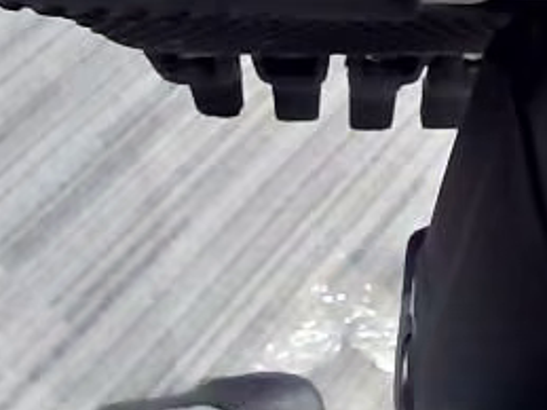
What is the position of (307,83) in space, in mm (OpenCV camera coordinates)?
(6, -23, 116)

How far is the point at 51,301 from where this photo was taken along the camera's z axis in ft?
1.941

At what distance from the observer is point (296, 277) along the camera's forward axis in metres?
0.605

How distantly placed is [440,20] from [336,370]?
0.556m

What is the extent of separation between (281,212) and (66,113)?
0.222 metres

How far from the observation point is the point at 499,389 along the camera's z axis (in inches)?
2.63

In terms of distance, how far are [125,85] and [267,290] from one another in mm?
238

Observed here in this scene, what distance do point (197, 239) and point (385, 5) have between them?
0.549 metres

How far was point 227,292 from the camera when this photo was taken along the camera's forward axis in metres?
0.600

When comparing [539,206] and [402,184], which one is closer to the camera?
[539,206]

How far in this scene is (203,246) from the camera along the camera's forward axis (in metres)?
0.603

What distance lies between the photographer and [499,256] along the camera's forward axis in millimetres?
62

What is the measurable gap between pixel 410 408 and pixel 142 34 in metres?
0.063

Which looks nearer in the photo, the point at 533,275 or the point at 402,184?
the point at 533,275

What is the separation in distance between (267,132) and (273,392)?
0.242 meters

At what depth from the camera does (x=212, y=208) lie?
0.607 m

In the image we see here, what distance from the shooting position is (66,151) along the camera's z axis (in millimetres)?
606

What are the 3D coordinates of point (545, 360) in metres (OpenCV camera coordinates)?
(0.026, 0.015, 0.058)

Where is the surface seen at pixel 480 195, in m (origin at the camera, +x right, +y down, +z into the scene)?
(0.022, -0.001, 0.065)

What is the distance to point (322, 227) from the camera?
611mm
